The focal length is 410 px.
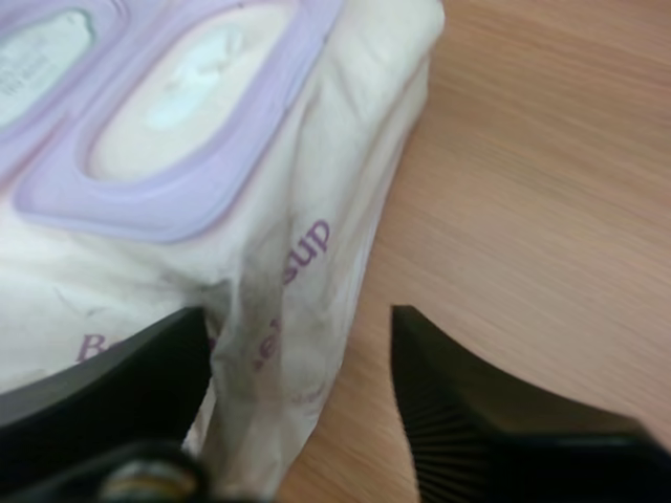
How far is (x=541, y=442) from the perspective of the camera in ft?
0.179

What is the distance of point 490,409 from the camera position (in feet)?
0.221

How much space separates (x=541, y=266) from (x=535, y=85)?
0.112m

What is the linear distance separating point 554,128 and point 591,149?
21 millimetres

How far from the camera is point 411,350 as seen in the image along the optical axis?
4.25 inches

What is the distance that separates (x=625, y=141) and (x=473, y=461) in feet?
0.648

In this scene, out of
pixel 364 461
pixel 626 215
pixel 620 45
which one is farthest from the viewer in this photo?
pixel 620 45

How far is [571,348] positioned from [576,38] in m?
0.192

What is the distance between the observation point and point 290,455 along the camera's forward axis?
13.4 cm

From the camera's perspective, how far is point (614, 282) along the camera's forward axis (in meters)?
0.164

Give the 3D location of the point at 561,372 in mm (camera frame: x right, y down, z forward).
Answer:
(80, 45, 148)

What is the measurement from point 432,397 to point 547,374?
0.082m

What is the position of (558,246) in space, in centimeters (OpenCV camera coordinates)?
(9.2, -0.1, 17.3)

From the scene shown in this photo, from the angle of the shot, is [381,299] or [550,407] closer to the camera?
[550,407]

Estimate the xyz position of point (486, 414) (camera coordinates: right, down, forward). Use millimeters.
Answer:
(23, 26, 65)

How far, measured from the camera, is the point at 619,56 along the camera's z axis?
9.05 inches

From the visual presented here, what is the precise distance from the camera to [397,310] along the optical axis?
129 mm

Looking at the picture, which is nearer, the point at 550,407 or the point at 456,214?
the point at 550,407

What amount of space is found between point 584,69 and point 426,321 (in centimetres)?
19.6

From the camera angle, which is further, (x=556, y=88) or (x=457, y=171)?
(x=556, y=88)

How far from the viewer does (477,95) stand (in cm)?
21.8

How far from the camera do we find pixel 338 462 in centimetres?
13.5

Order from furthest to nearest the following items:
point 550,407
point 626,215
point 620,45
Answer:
point 620,45, point 626,215, point 550,407
